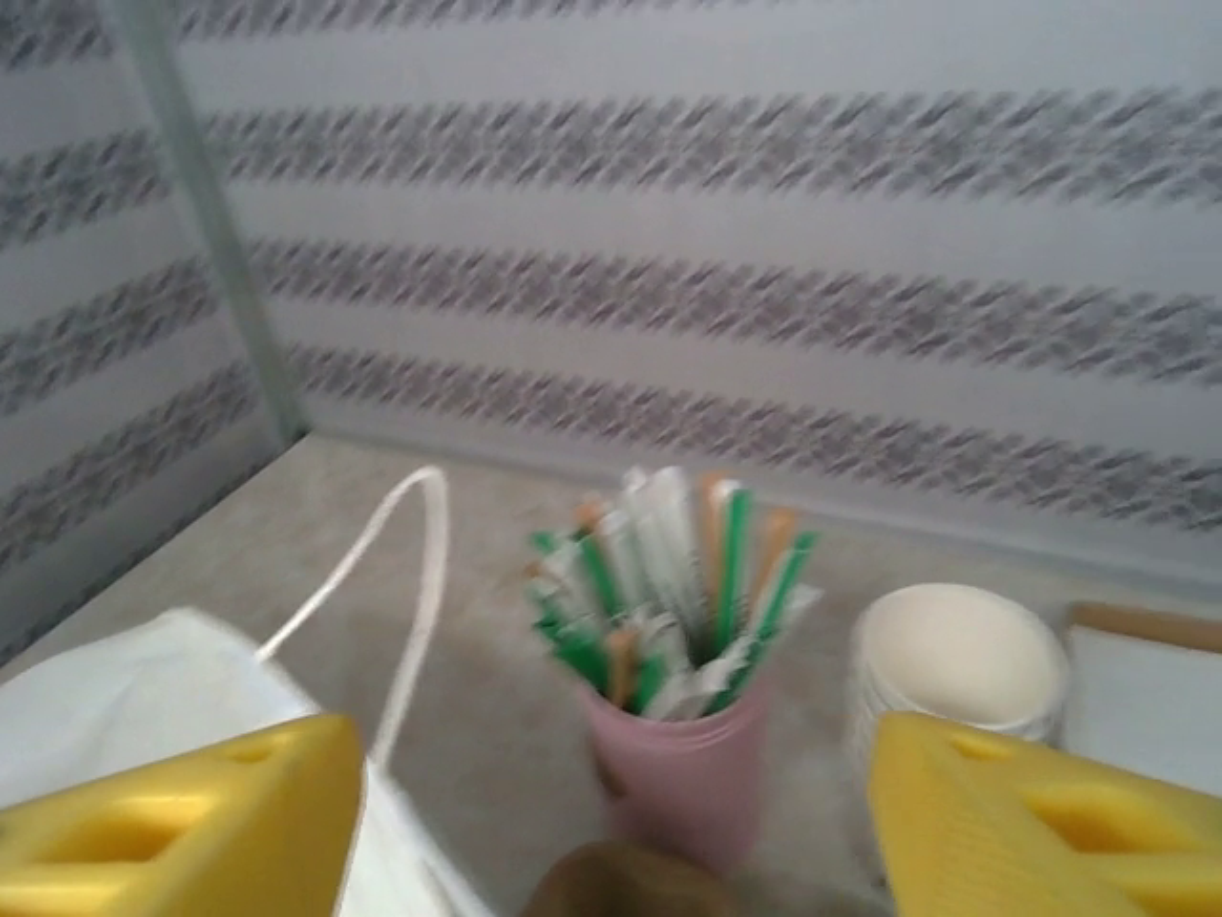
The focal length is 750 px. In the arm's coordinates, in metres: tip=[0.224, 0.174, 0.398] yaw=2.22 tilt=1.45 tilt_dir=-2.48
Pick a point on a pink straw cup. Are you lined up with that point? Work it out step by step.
Pink straw cup: pixel (678, 765)
Where the gripper would land if it went straight down: below the image
Offset right in the image ~ 0.011 m
Offset up in the image ~ 0.182 m
Image right, in the arm's axes = (cos(yaw), sin(yaw)) = (cos(2.22), sin(2.22)) = (-0.605, 0.797)
Image up, in the arm's axes = (-sin(yaw), cos(yaw)) = (-0.797, -0.605)
Move = offset right * image right + offset up * image up = 0.011 * (-0.605, 0.797) + 0.182 * (-0.797, -0.605) = (-0.152, -0.101) m
Target = tip + move = (0.224, 0.174) + (-0.152, -0.101) = (0.072, 0.073) m
Distance to move = sqrt((-0.152)**2 + (-0.101)**2) = 0.182 m
Lined up (within 0.02 m)? 0.182 >= 0.02, so no
